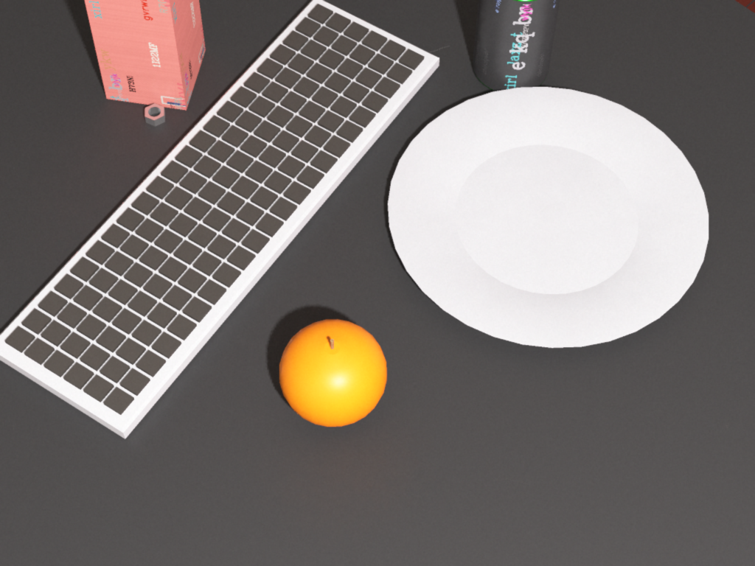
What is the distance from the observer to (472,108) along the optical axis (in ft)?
4.065

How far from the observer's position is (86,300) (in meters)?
1.128

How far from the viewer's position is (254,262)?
45.35 inches

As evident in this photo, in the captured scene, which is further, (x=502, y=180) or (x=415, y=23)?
(x=415, y=23)

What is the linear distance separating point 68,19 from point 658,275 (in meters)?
0.565

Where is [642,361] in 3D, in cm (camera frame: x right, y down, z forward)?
(20.2, 6.0, 112.3)

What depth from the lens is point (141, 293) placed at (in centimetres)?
113.2

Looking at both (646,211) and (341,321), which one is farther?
(646,211)

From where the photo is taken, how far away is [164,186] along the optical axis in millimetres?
1188

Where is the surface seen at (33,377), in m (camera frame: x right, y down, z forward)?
(-0.257, 0.071, 1.100)

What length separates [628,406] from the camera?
110.2cm

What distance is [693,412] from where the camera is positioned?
109.9 cm

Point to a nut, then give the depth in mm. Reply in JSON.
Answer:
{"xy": [152, 110], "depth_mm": 1247}

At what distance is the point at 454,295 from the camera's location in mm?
1139

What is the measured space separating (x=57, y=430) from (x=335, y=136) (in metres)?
0.332

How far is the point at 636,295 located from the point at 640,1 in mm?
324

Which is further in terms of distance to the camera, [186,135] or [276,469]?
[186,135]

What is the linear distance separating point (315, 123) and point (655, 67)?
0.304 m
